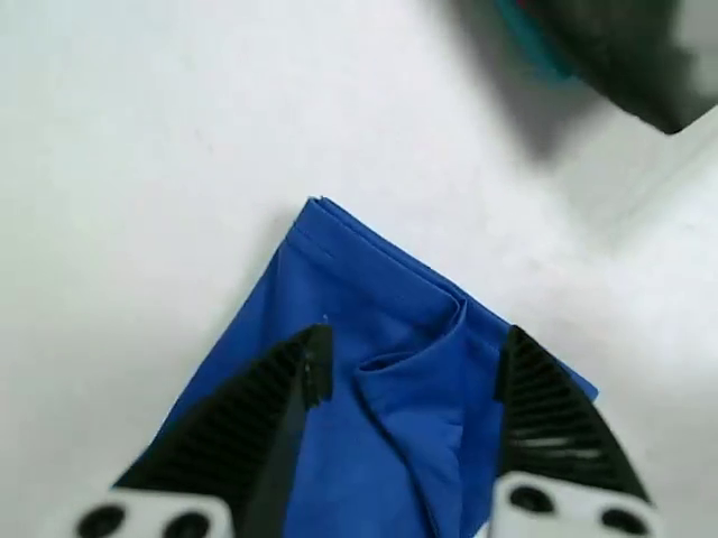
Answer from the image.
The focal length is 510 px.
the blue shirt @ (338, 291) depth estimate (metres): 0.233
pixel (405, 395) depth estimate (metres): 0.228
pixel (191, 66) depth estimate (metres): 0.262
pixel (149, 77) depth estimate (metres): 0.264
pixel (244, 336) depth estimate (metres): 0.241
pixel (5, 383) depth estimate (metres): 0.266
